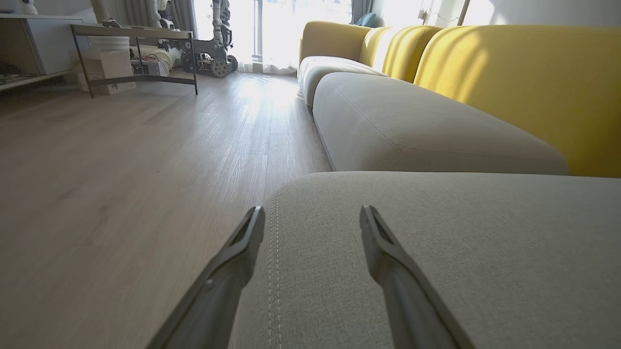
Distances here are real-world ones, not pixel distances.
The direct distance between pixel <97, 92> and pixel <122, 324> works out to 2.055 m.
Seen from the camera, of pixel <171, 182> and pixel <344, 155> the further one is pixel <171, 182>.
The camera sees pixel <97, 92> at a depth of 1.812 m.
